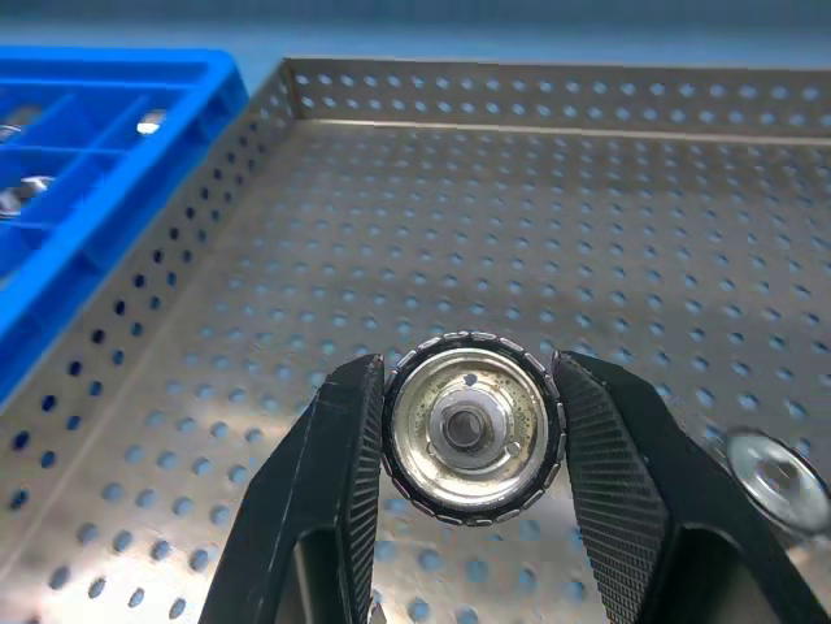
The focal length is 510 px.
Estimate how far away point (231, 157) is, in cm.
27.8
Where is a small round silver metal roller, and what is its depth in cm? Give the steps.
Pixel: (474, 419)
Edge pixels: (473, 333), (473, 524)
Size in the image = 524 - 333 = 191 px
Physical size: about 3.6 cm
Distance from the camera = focal length * physical size / size in the image = 510 * 3.6 / 191 = 9.6 cm
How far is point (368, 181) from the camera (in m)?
0.299
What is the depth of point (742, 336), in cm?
21.5
